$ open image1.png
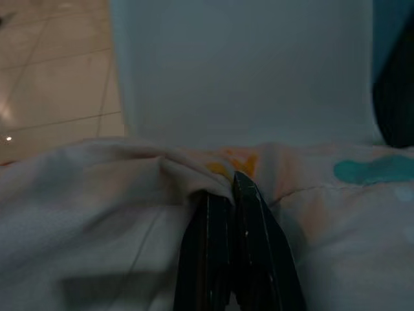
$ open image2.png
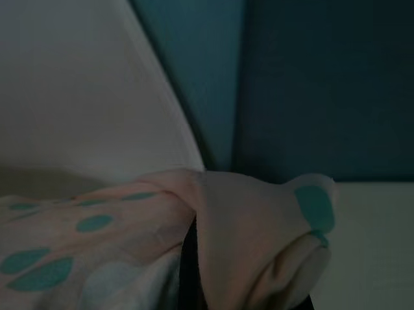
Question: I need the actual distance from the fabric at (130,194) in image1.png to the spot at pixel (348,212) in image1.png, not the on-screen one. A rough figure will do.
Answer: 7 centimetres

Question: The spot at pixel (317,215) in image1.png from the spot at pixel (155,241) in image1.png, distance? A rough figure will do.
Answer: 6 centimetres

